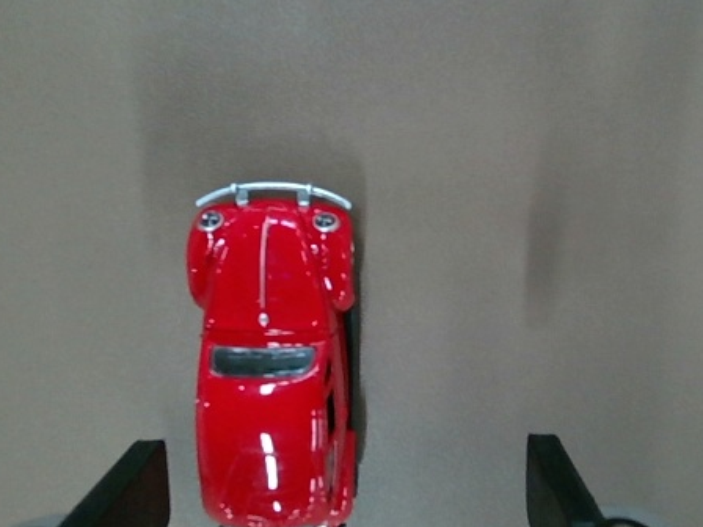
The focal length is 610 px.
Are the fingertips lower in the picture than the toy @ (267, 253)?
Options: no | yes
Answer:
yes
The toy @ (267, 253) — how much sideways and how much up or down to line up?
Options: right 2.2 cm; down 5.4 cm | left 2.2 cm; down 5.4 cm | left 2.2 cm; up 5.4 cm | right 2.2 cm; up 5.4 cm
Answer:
left 2.2 cm; up 5.4 cm
